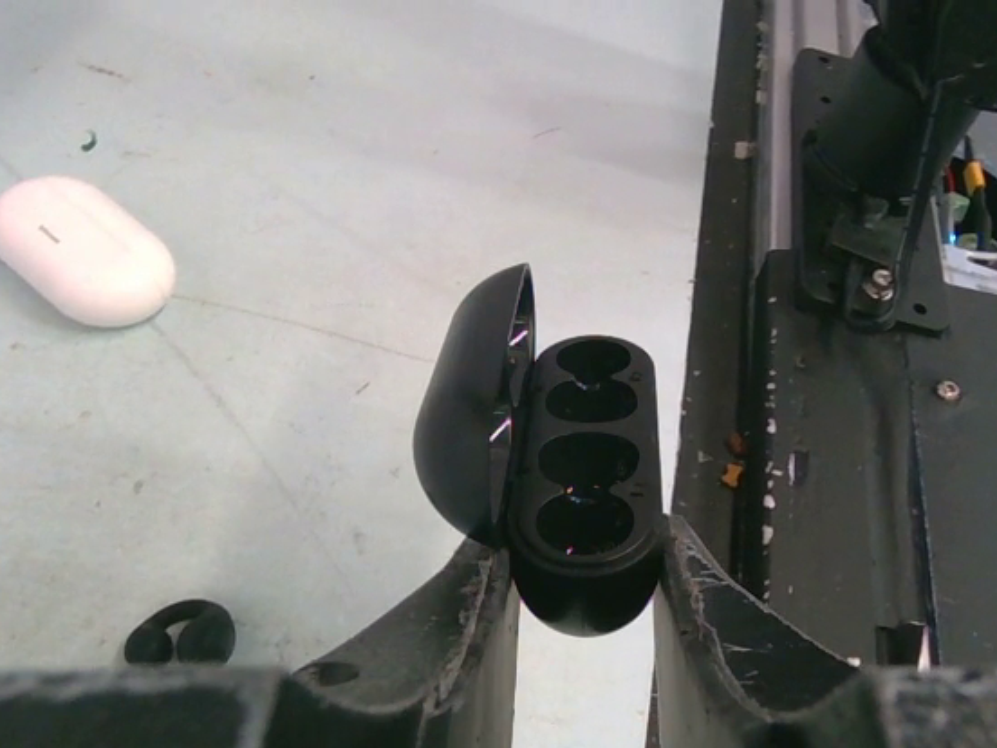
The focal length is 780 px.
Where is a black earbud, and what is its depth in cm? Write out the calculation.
Position in the image: (204, 642)
Opposite edges: (130, 632), (235, 632)
Apparent size = 235 - 130 = 105 px
Actual size ≈ 2.8 cm
Distance from the camera = focal length * actual size / apparent size = 780 * 2.8 / 105 = 20.8 cm
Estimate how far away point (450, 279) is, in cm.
30.8
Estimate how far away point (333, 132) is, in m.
0.339
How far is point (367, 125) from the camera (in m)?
0.347
